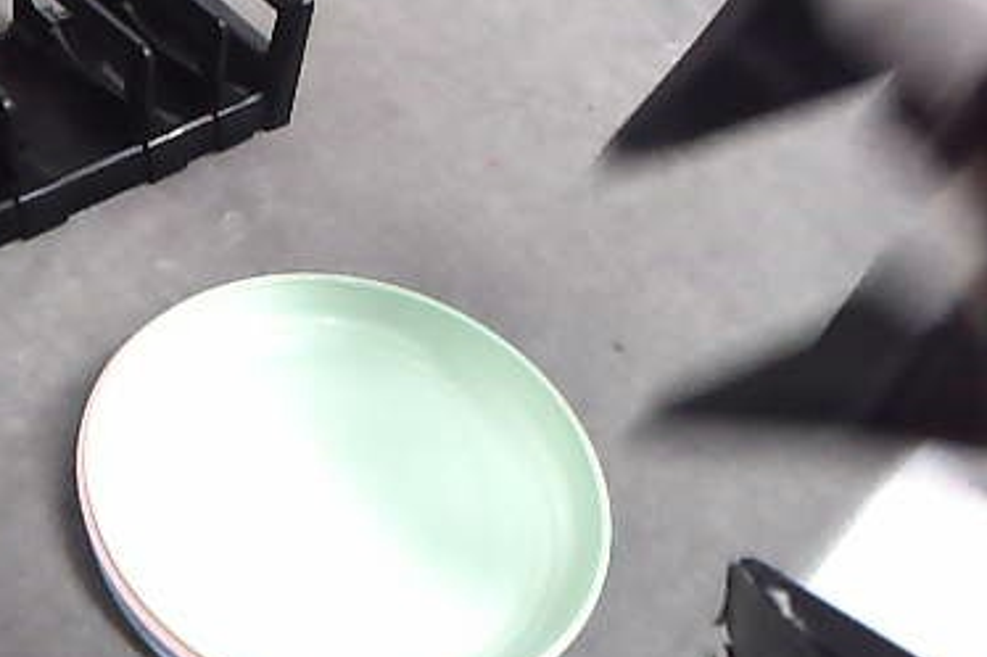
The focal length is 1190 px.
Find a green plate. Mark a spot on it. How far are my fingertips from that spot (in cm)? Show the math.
Where the fingertips would meet: at (344, 604), depth ≈ 12.3 cm
Green plate: at (347, 500), depth ≈ 49.2 cm
Forward = object depth − fingertip depth = 49.2 − 12.3 = 36.9 cm
Right of the fingertips ≈ 0.4 cm
Down from the fingertips ≈ 4.6 cm
Straight-line distance = √(forward² + right² + down²) = √(36.9² + 0.4² + 4.6²) = 37.2 cm
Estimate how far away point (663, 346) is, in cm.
59.5
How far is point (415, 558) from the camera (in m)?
0.479
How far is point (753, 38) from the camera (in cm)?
28.9
